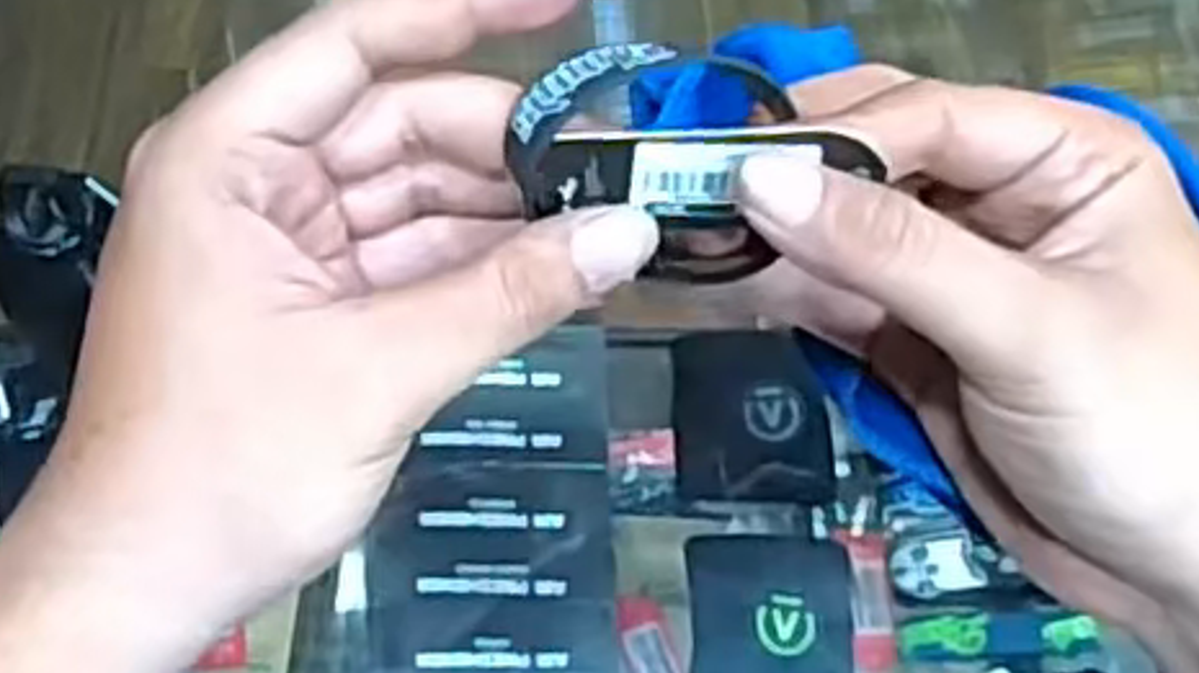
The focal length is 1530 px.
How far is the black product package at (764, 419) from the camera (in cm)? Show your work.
Edges: (755, 331), (755, 504)
True size ~ 8.0 cm
Size in pixels = 504 - 331 = 173 px
Distance = focal length * true size / size in pixels = 1530 * 8.0 / 173 = 70.8 cm
